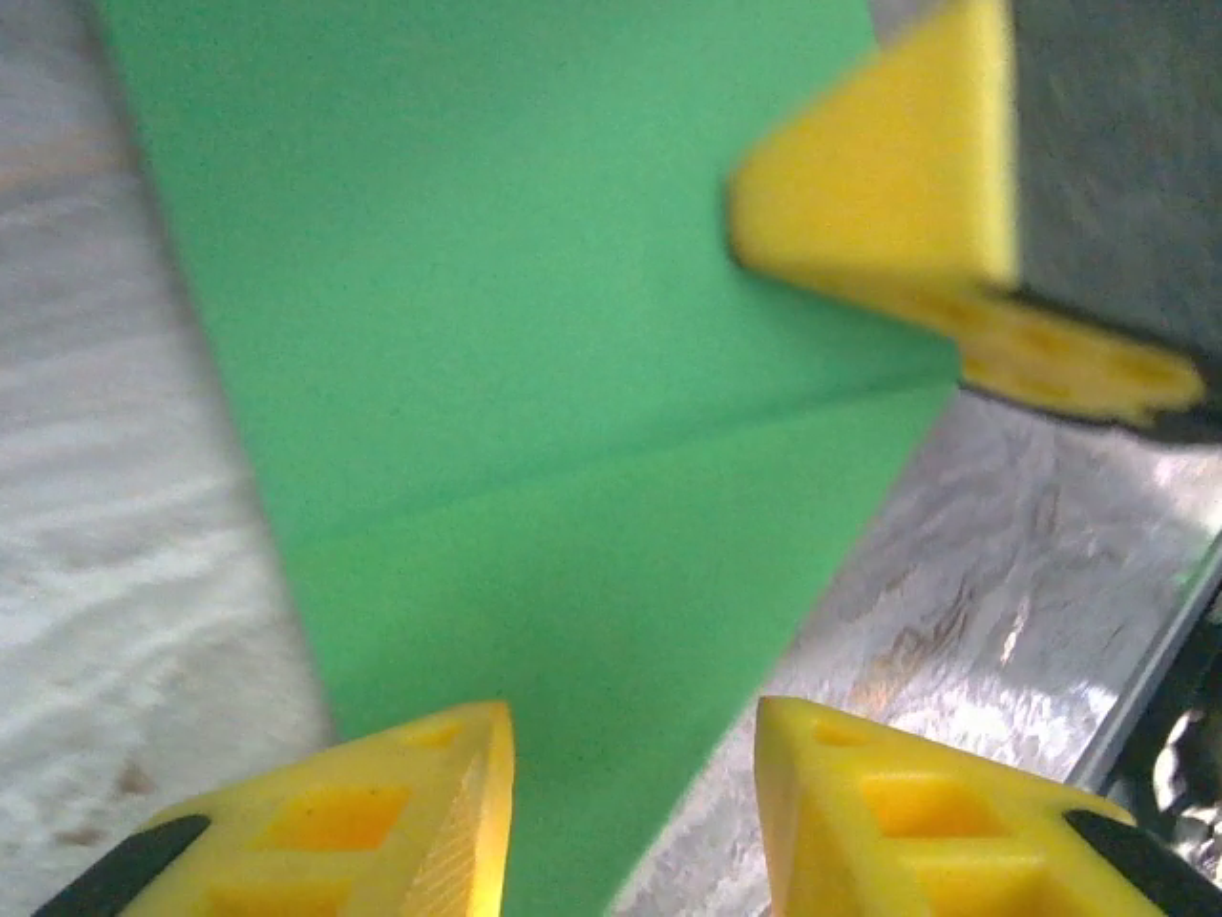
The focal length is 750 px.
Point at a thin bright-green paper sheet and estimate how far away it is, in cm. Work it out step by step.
Position in the image: (569, 459)
Opposite edges: (260, 483), (841, 307)
Size in the image = sqrt((841 - 260)^2 + (483 - 307)^2) = 607 px
True size: about 8.4 cm
Depth = focal length * true size / size in the image = 750 * 8.4 / 607 = 10.4 cm
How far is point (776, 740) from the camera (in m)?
0.08
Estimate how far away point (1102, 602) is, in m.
0.24
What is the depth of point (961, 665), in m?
0.20
